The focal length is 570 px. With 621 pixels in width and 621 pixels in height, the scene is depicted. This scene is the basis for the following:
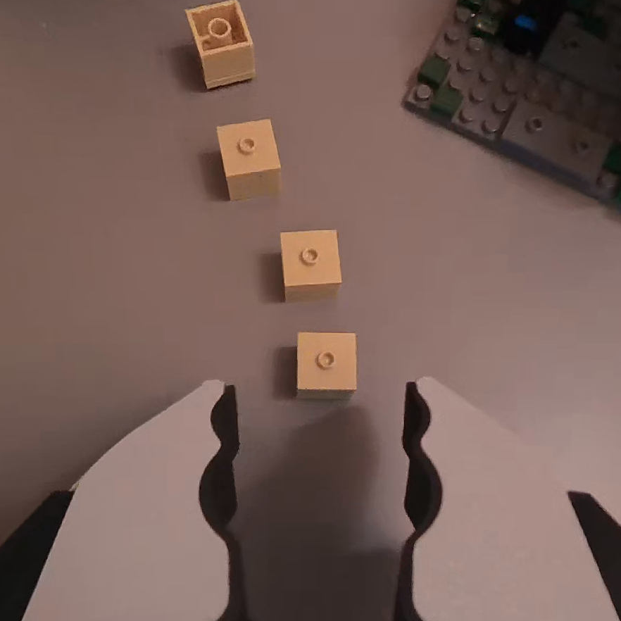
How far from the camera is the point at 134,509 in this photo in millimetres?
85

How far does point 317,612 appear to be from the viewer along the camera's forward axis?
0.464 feet

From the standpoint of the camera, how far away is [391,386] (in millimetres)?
166

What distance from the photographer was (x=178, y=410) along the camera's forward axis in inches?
4.42

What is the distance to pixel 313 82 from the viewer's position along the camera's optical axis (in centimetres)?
20.2

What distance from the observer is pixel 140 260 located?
0.581 feet

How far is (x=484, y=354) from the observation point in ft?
0.560

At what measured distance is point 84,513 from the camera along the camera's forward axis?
84 mm

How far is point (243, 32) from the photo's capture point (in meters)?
0.190

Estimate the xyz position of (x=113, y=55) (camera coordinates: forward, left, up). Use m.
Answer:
(0.202, 0.062, 0.076)
